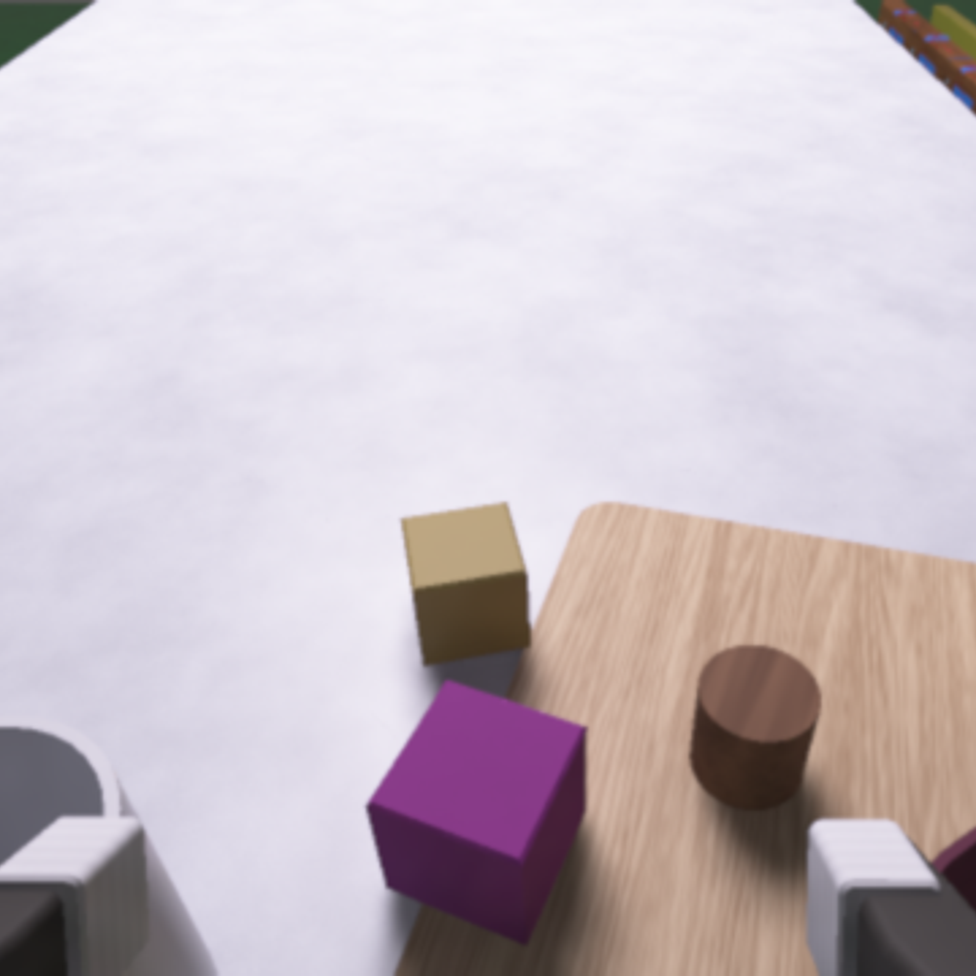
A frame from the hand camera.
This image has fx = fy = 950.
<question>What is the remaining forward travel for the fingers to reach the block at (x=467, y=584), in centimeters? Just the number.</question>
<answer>20.5</answer>
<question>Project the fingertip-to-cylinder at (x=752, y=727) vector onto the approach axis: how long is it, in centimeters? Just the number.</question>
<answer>16.1</answer>
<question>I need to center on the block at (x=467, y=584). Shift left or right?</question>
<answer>left</answer>
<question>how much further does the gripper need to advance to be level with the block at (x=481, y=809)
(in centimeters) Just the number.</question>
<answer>12.8</answer>
